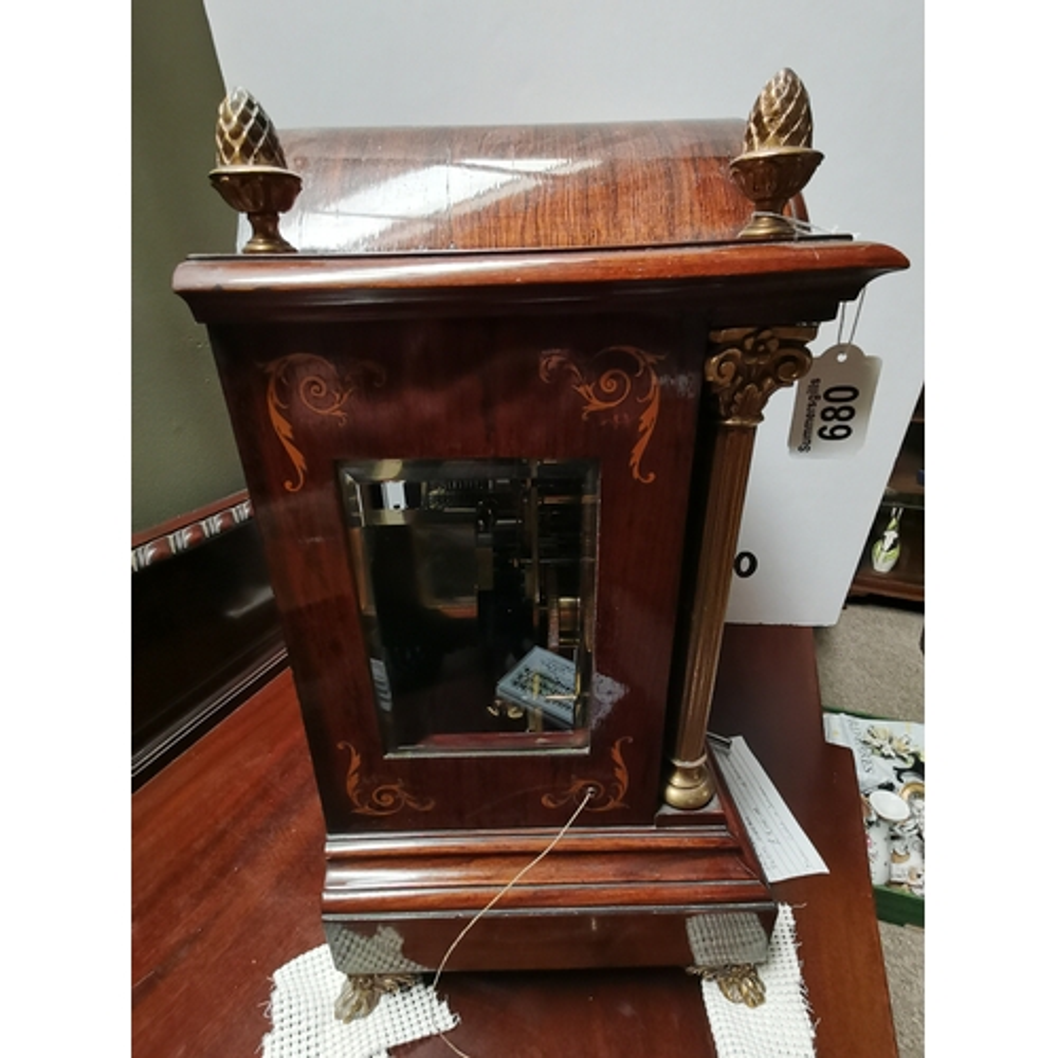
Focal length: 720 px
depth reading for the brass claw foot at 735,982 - 38.3 cm
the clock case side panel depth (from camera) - 28.5 cm
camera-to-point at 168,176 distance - 51.0 cm
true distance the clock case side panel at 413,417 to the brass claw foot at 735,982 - 34.0 cm
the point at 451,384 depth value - 27.9 cm
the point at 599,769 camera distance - 35.9 cm
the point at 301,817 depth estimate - 48.7 cm
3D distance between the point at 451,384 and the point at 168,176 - 37.7 cm
